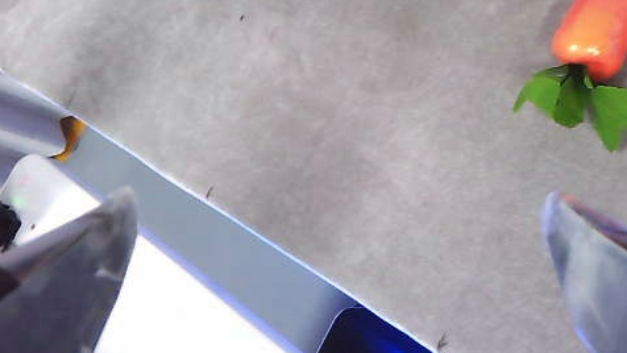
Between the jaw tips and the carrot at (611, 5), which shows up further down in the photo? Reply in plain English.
In the photo, the jaw tips appear further down.
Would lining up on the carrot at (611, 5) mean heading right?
Yep
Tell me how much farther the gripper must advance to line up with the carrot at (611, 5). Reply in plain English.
The axial distance from the jaws to the carrot at (611, 5) is 226 mm.
